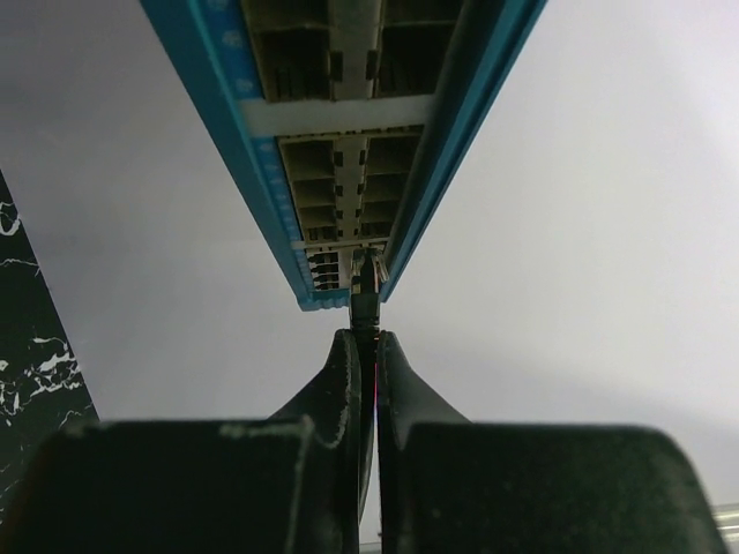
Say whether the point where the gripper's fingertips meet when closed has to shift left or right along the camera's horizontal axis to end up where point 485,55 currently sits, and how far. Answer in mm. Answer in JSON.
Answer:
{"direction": "right", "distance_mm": 17}

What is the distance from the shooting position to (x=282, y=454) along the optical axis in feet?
0.107

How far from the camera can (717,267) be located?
46.1cm

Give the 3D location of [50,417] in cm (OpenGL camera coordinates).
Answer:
(-28.3, -11.8, -39.0)

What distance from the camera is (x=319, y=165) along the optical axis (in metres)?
0.087

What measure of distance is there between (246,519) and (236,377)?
0.449m

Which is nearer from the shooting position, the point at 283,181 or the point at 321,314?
the point at 283,181

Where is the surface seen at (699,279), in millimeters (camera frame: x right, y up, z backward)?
(336, 2, -462)

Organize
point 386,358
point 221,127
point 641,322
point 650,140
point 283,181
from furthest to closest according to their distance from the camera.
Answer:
point 641,322 → point 650,140 → point 386,358 → point 283,181 → point 221,127

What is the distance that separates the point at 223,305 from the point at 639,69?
0.430m

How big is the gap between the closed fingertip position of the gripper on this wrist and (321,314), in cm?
28.7

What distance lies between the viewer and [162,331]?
0.431m

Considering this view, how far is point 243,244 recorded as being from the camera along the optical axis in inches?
16.00

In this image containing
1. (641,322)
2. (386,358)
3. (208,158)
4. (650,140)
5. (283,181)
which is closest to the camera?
(283,181)

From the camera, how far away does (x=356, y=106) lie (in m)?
0.071

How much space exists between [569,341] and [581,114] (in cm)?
21.7

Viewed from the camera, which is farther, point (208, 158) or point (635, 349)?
point (635, 349)

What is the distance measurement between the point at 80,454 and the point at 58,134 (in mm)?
429

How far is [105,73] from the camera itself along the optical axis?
353 mm

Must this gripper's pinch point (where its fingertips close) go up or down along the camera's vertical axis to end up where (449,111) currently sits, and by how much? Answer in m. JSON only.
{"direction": "up", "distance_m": 0.047}

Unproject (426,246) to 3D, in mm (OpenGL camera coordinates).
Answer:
(48, 32, -412)

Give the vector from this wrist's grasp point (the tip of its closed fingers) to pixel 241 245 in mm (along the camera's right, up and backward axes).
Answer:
(-117, 52, -258)

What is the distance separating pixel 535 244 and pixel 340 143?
0.377 m

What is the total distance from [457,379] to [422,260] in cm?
13.3

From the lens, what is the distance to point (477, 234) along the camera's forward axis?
1.351ft

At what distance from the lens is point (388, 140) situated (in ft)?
0.273

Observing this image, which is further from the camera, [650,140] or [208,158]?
[650,140]
